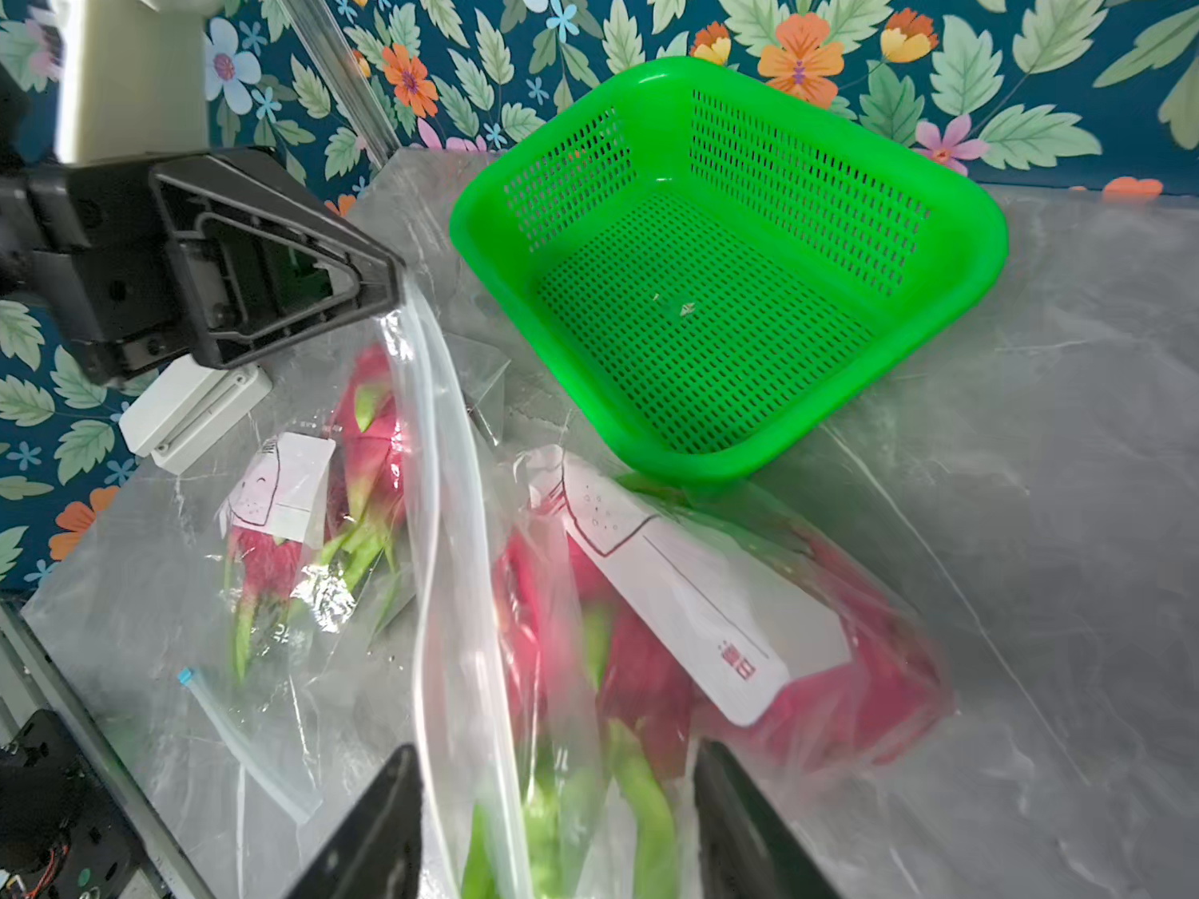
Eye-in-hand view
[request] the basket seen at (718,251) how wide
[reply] 26.3 cm
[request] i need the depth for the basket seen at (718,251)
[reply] 48.6 cm
